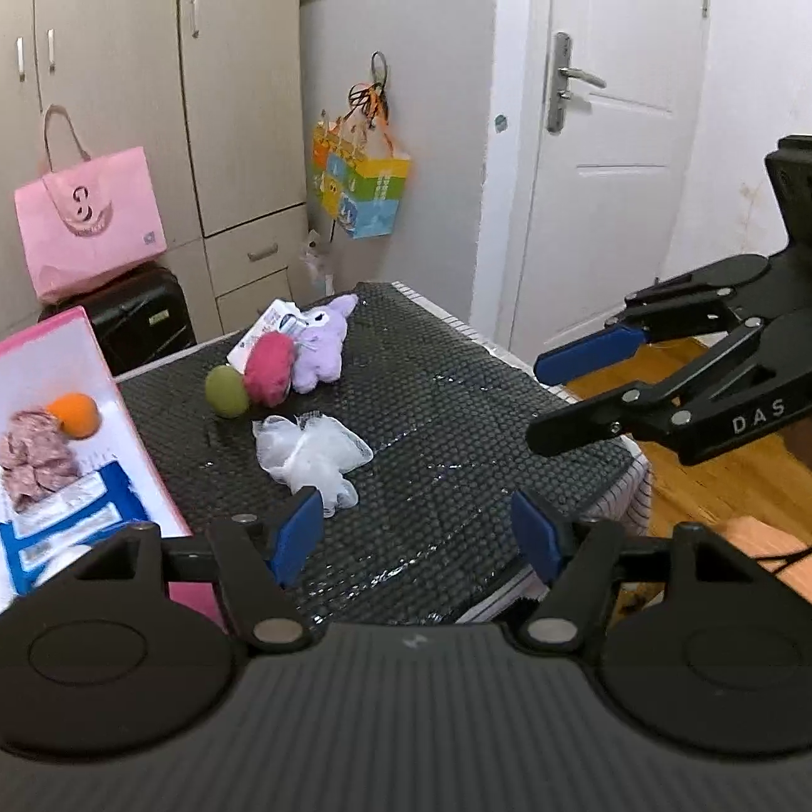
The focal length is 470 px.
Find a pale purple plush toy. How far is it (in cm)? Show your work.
Pixel: (322, 351)
Edge pixels: (298, 337), (342, 347)
Size in pixels = sqrt((342 - 298)^2 + (347 - 337)^2) = 45 px
True size: about 4.3 cm
Distance from the camera = focal length * true size / size in pixels = 470 * 4.3 / 45 = 44.9 cm
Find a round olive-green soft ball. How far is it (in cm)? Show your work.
Pixel: (226, 392)
Edge pixels: (217, 365), (234, 418)
Size in pixels = sqrt((234 - 217)^2 + (418 - 365)^2) = 56 px
True size: about 4.8 cm
Distance from the camera = focal length * true size / size in pixels = 470 * 4.8 / 56 = 40.3 cm
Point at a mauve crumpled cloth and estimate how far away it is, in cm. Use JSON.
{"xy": [34, 461], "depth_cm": 27.4}
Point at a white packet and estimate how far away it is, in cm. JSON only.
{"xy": [272, 320], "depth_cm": 43.1}
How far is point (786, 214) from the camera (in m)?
0.167
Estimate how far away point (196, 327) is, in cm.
124.0
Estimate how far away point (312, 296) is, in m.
1.375
